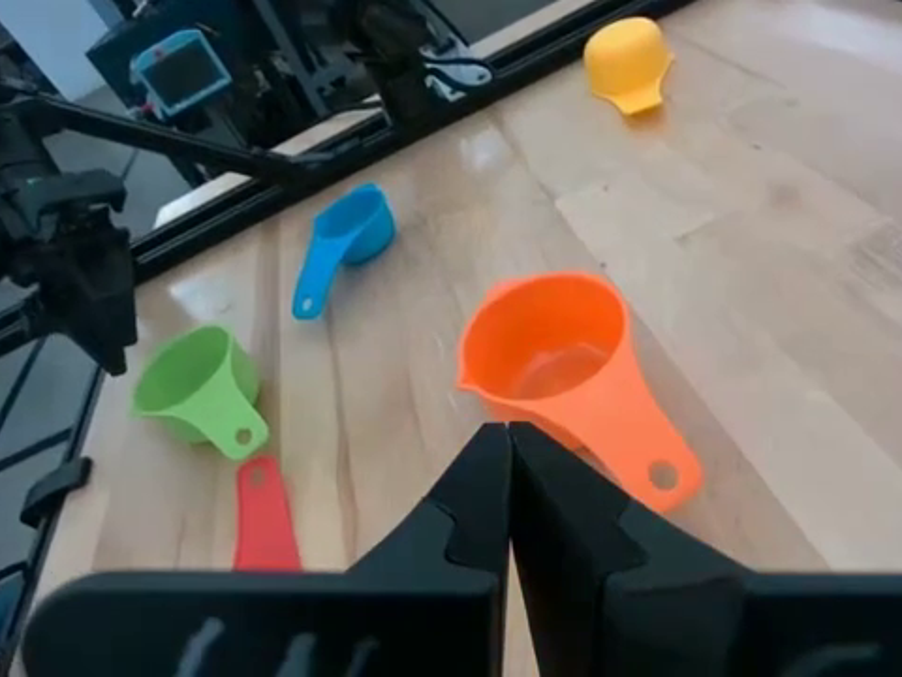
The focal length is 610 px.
Suppose a toy car drives from the green cup seen at [218, 384] straight to the photo's left side. Does it have to cross the middle of the photo? no
If this photo were rotated a quarter turn clockwise, would the green cup seen at [218, 384] end up above or below the light blue cup seen at [356, 224]? above
If I slice the image with a vertical cut through the gripper, which piece, right or left, would contain the handle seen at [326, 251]? left
